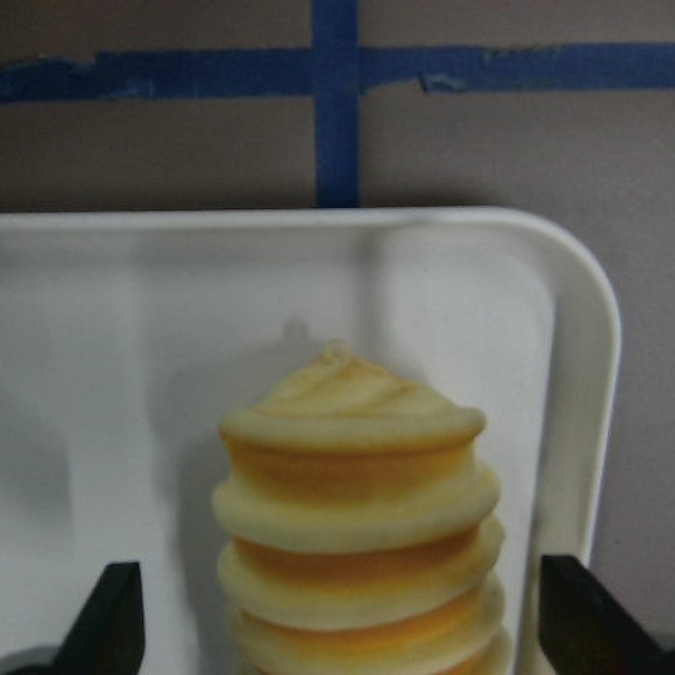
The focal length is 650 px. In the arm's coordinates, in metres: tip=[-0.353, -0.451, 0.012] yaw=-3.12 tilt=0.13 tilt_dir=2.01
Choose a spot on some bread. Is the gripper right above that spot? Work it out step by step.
Bread: at (350, 535)
Spot straight below the gripper: (336, 572)
Offset right in the picture ≈ 0.000 m
Offset up in the picture ≈ 0.026 m
Picture right, in the arm's axes = (cos(yaw), sin(yaw)) = (cos(-3.12), sin(-3.12)) = (-1.000, -0.022)
Picture up, in the arm's axes = (-sin(yaw), cos(yaw)) = (0.022, -1.000)
Move = offset right × picture right + offset up × picture up = 0.000 × (-1.000, -0.022) + 0.026 × (0.022, -1.000) = (0.001, -0.026) m
New position = tip + move = (-0.353, -0.451) + (0.001, -0.026) = (-0.352, -0.477) m
Length of the move = √(0.001² + (-0.026)²) = 0.026 m
Lined up (within 0.02 m)? 0.026 ≥ 0.02, so no
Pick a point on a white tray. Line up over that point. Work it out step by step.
White tray: at (4, 353)
Spot straight below the gripper: (336, 572)
Offset right in the picture ≈ -0.077 m
Offset up in the picture ≈ 0.055 m
Picture right, in the arm's axes = (cos(yaw), sin(yaw)) = (cos(-3.12), sin(-3.12)) = (-1.000, -0.022)
Picture up, in the arm's axes = (-sin(yaw), cos(yaw)) = (0.022, -1.000)
Move = offset right × picture right + offset up × picture up = -0.077 × (-1.000, -0.022) + 0.055 × (0.022, -1.000) = (0.078, -0.053) m
New position = tip + move = (-0.353, -0.451) + (0.078, -0.053) = (-0.275, -0.504) m
Length of the move = √(0.078² + (-0.053)²) = 0.094 m
Lined up before moving (within 0.02 m)? 0.094 ≥ 0.02, so no
